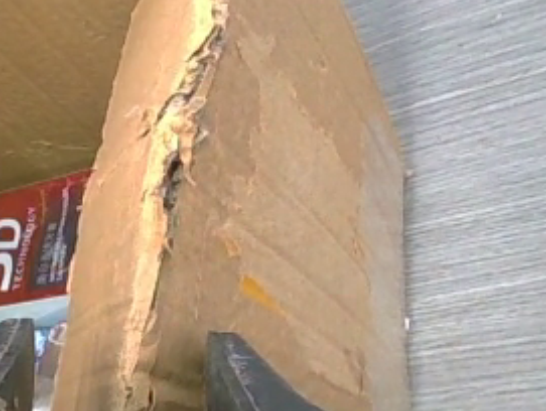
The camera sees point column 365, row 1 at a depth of 37.0 centimeters.
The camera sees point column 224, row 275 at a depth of 16.3 centimeters.
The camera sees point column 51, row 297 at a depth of 29.4 centimeters.
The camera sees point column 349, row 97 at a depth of 25.9 centimeters.
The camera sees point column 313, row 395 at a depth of 19.8 centimeters.
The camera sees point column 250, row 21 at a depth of 18.7 centimeters.
